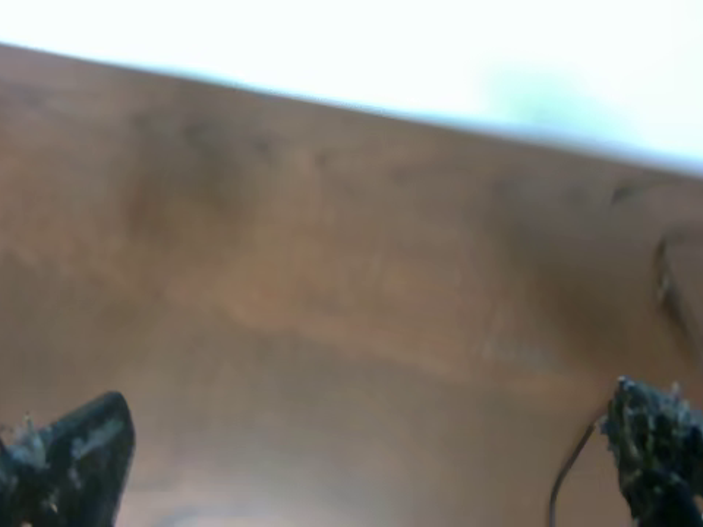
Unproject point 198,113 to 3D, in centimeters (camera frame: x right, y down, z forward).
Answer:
(-22.8, -22.4, 70.9)

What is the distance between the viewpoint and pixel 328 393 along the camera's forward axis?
51.7cm

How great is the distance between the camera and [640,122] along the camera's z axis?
1.891 feet

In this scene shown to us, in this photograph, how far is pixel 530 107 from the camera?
0.608 meters

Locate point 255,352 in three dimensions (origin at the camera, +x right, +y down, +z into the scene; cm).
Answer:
(-10.9, 10.1, 54.3)

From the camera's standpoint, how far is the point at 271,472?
48.7 centimetres

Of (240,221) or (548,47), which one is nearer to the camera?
(548,47)

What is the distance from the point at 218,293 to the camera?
578 millimetres

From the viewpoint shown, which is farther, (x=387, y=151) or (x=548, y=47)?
(x=387, y=151)

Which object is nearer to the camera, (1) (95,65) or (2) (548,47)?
(2) (548,47)

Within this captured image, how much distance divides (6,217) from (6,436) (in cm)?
29.9

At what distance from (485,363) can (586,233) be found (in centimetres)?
21.4

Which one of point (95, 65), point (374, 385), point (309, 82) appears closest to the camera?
point (374, 385)

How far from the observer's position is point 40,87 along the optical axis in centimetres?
75.7

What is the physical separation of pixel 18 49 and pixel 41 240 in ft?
1.329

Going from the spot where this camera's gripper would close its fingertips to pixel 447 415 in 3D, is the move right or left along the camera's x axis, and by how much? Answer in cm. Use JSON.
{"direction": "right", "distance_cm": 10.0}

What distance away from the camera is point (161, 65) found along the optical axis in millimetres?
746

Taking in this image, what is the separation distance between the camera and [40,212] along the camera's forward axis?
0.649 meters

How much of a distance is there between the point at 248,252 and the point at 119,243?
173mm

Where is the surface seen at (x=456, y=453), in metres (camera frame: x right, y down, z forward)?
(0.107, 0.193, 0.482)

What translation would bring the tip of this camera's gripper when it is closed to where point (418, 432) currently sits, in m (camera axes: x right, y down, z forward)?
(0.069, 0.141, 0.399)

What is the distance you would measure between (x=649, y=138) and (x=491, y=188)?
0.207 metres

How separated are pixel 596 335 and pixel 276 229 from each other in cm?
40.0

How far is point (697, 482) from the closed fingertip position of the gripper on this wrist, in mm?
57

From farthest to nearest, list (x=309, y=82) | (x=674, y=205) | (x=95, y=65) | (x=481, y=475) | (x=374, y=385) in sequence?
(x=95, y=65) → (x=309, y=82) → (x=674, y=205) → (x=374, y=385) → (x=481, y=475)

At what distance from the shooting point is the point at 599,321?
20.88 inches

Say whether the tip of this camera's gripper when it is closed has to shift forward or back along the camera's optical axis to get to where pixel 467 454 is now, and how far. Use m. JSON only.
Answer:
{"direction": "forward", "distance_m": 0.385}
